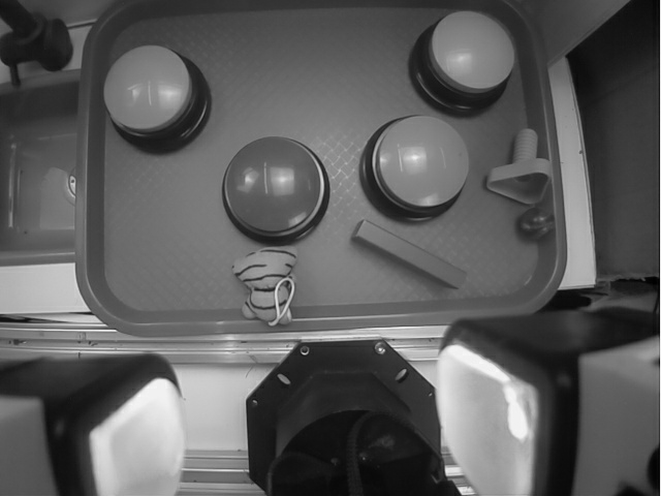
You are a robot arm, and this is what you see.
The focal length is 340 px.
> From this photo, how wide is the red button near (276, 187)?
I'd estimate 7.7 cm.
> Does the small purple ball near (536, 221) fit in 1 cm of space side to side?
No.
